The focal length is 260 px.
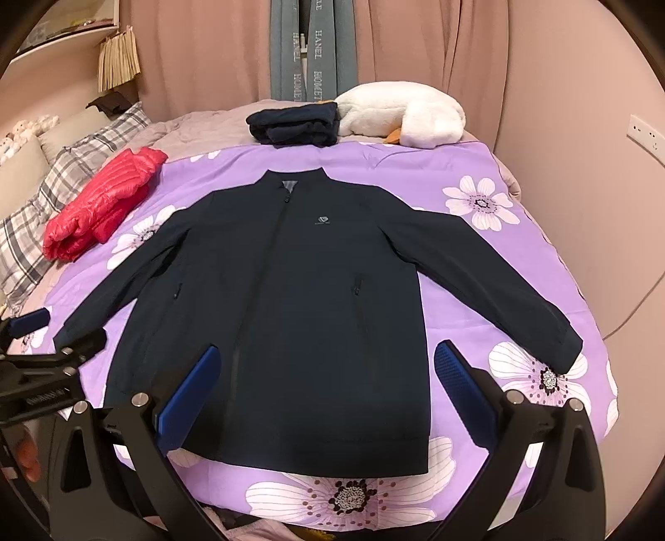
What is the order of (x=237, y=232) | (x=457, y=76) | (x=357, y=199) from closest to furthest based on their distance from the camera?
(x=237, y=232) < (x=357, y=199) < (x=457, y=76)

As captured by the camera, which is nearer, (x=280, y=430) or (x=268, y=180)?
(x=280, y=430)

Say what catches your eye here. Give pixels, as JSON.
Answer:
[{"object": "white socket plate", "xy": [644, 131]}]

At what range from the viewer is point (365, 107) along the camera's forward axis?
75.3 cm

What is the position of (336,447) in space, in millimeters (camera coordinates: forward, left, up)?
(243, -9, -202)

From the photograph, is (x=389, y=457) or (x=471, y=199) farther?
(x=471, y=199)

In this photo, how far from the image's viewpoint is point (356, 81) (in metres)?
1.131

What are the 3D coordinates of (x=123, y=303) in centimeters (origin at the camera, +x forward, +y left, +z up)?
(40.0, 42.5, -6.8)

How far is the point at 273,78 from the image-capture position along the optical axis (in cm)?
111.1

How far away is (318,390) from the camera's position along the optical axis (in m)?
0.298

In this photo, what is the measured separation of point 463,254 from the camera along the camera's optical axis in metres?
0.433

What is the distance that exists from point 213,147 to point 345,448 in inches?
38.16

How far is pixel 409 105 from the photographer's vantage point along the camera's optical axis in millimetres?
687

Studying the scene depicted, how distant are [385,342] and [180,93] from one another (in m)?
1.802

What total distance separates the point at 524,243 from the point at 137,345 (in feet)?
2.746

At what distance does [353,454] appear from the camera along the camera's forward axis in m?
0.236

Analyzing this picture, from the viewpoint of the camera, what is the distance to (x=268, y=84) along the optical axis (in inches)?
44.97

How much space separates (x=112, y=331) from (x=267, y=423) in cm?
36.7
